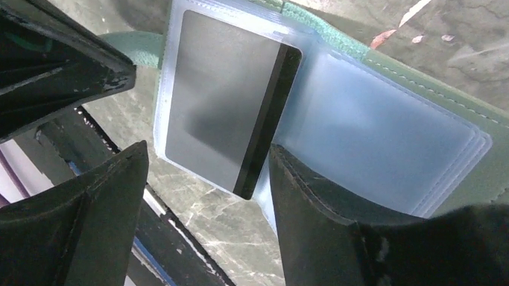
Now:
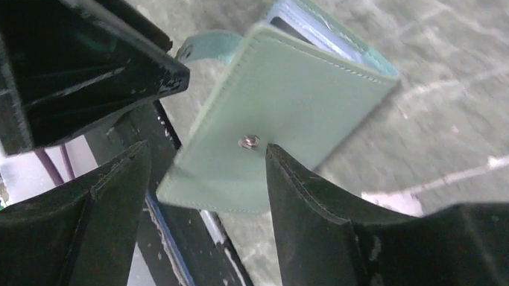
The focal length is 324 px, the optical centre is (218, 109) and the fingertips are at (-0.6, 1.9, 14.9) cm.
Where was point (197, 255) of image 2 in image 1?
[148, 232]
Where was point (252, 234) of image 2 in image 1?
[185, 197]
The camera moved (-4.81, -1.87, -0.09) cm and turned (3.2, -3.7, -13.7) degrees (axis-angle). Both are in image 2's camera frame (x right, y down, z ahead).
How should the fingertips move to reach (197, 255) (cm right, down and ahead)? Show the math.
Match in image 1: (148, 232)
Lens distortion: small
With the camera's turn undone = (148, 232) rotated by (-3.2, 3.7, 13.7) degrees = (139, 233)
Disparity in x = 139 - 197 = -58 px
Pixels from centre = 139 - 218 = -79 px
Depth = (focal length * move right - pixels from centre * move ahead) / disparity = (324 * (-4.81) - (-79) * (-0.09)) / (-58) = (-1558.44 - 7.11) / (-58) = -1565.55 / (-58) = 27.0 cm
Right of the camera = (x - centre x) * depth / focal length = (197 - 218) * 27.0 / 324 = -1.8 cm
Down from the camera = (y - centre y) * depth / focal length = (255 - 109) * 27.0 / 324 = 12.2 cm
From the fingertips = (right, down, depth) - fingertips = (-1.8, 12.2, 27.0) - (-0.6, 1.9, 14.9) = (-1.2, 10.3, 12.1) cm
If I closed now, would that point be between the fingertips? no
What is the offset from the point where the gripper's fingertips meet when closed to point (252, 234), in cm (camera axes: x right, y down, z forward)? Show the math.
Match in image 1: (185, 197)
Lens distortion: small
With the camera's turn undone = (185, 197) rotated by (-3.2, 3.7, 13.7) degrees = (183, 208)
Disparity in x = 183 - 252 = -69 px
Pixels from centre = 183 - 218 = -35 px
Depth = (focal length * move right - pixels from centre * move ahead) / disparity = (324 * (-4.81) - (-35) * (-0.09)) / (-69) = (-1558.44 - 3.15) / (-69) = -1561.59 / (-69) = 22.6 cm
Right of the camera = (x - centre x) * depth / focal length = (252 - 218) * 22.6 / 324 = 2.4 cm
Down from the camera = (y - centre y) * depth / focal length = (234 - 109) * 22.6 / 324 = 8.7 cm
From the fingertips = (right, down, depth) - fingertips = (2.4, 8.7, 22.6) - (-0.6, 1.9, 14.9) = (3.0, 6.8, 7.7) cm
If I closed now, would that point be between the fingertips? no
